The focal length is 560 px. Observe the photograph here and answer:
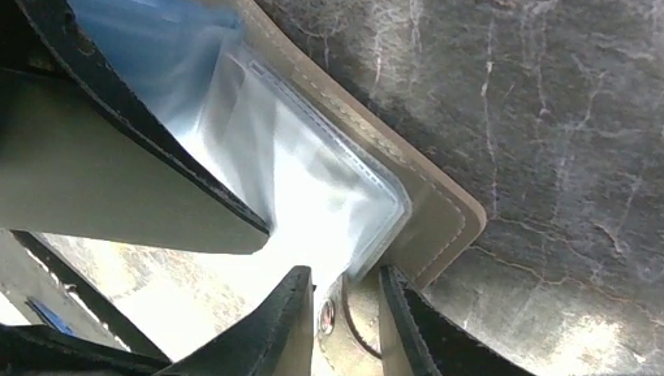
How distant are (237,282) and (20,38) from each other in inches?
5.10

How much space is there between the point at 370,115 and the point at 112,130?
5.8 cm

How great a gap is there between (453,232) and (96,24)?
97 mm

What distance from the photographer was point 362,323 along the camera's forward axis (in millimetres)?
157

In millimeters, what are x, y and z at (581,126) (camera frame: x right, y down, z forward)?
(46, -11, 103)

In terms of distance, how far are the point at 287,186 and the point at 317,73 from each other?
3.4cm

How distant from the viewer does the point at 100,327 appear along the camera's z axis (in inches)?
14.09

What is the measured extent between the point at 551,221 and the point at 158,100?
104 millimetres

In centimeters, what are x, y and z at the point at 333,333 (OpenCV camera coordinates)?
(0.1, 4.3, 16.2)

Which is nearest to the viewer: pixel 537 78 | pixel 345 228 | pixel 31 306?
pixel 537 78

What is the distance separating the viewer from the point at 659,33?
0.088 metres

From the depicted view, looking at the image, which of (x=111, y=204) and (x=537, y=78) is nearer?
(x=537, y=78)

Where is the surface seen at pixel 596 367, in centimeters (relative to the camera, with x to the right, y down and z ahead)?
(6.0, 4.1, 12.4)

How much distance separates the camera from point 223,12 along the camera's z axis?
0.471 ft

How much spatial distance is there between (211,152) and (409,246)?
0.066 metres

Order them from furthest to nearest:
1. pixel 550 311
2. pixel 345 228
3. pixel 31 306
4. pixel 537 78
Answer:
pixel 31 306 > pixel 345 228 > pixel 550 311 > pixel 537 78

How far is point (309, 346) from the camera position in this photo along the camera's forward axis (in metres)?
0.127

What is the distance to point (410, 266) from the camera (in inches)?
5.56

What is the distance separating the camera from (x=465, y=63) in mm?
112

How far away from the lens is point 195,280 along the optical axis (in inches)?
9.35

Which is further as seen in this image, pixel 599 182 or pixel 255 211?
pixel 255 211

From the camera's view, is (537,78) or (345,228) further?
(345,228)

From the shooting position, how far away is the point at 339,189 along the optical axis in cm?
14.4
